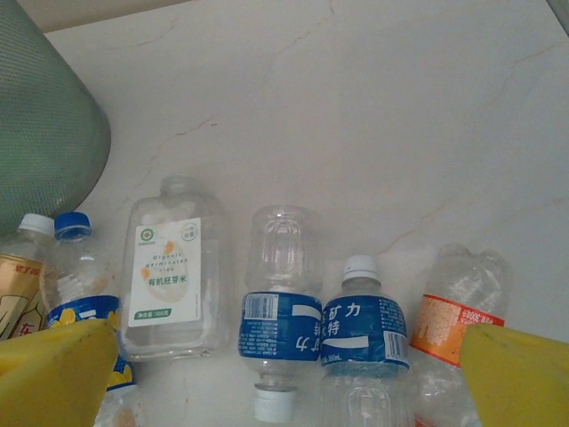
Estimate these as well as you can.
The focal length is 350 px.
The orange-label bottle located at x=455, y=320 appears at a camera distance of 243 mm.
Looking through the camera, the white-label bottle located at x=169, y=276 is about 287 mm away.
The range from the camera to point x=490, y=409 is 82 mm.
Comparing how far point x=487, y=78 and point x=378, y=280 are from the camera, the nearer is point x=378, y=280.
